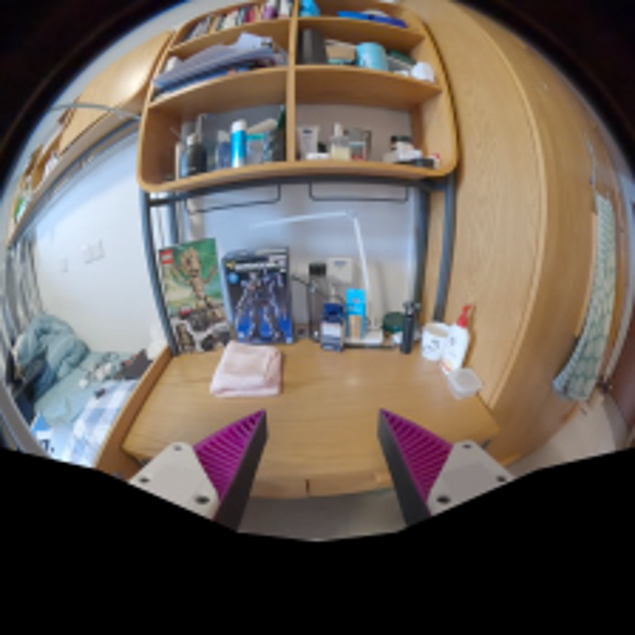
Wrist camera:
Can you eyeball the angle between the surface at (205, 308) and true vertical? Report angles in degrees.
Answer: 5
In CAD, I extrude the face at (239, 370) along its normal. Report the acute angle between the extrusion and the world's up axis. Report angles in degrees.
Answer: 3
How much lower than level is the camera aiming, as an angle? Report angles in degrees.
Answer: 26
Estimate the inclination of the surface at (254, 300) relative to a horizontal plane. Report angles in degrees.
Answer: 85
